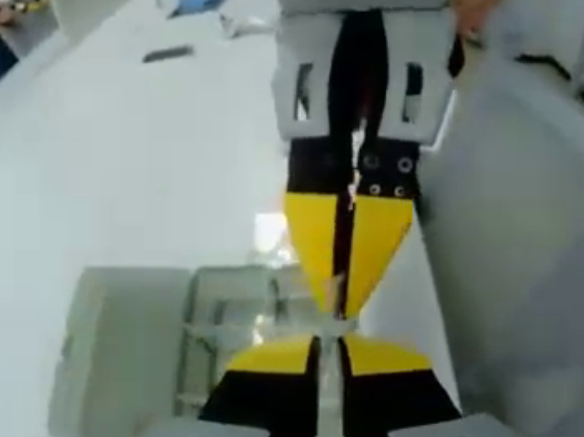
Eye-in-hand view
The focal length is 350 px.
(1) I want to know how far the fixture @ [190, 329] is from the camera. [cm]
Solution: About 24.1 centimeters.
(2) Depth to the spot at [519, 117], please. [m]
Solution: 0.232 meters or so.
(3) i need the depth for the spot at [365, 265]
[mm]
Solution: 123 millimeters from the camera.
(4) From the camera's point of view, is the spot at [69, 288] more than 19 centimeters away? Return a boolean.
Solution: True
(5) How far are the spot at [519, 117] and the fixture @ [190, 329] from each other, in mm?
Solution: Roughly 302 millimeters in a straight line.
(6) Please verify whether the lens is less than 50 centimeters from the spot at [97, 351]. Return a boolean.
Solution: True
